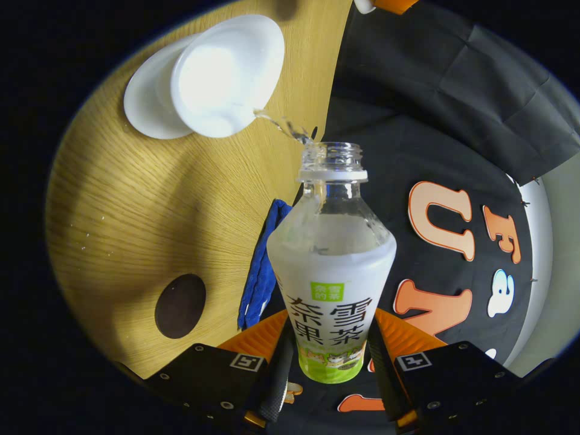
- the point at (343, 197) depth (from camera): 7.3 centimetres
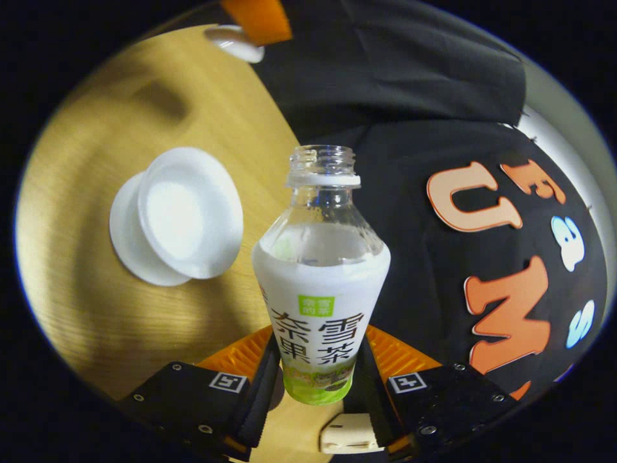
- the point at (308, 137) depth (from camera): 67.7 centimetres
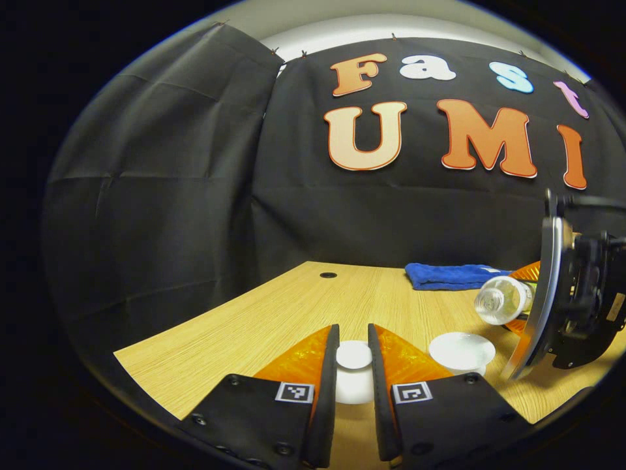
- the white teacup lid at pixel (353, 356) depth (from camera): 9.5 centimetres
